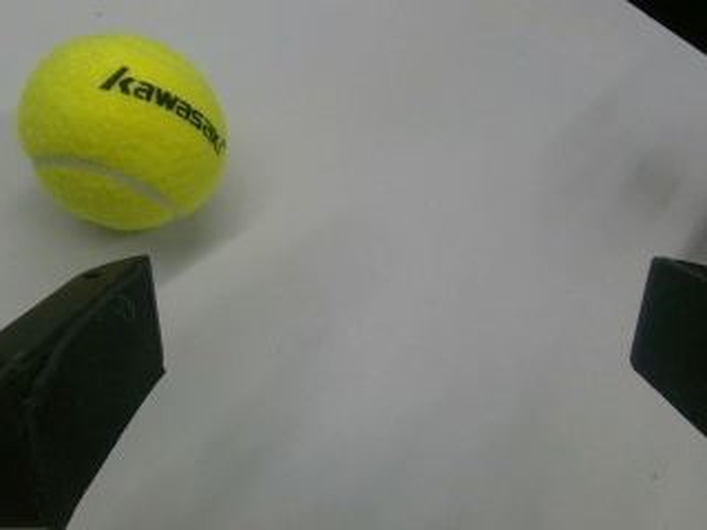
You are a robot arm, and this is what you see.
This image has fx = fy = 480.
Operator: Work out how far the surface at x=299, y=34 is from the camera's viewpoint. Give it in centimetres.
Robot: Estimated at 27.4 cm.
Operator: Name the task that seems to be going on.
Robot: Possibly picking up a tennis ball
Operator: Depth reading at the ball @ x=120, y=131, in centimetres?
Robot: Approximately 14.0 cm.
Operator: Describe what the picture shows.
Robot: A yellow-green tennis ball printed with "Kawasaki" sits on a plain whitish surface, with two dark gripper fingers at the left and right edges.
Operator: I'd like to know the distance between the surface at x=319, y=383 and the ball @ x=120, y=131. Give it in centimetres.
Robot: Roughly 10.9 cm.
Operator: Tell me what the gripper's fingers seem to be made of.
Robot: They look like they're made of black plastic or rubber.
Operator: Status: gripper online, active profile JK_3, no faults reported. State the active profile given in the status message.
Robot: The active profile is JK_3.
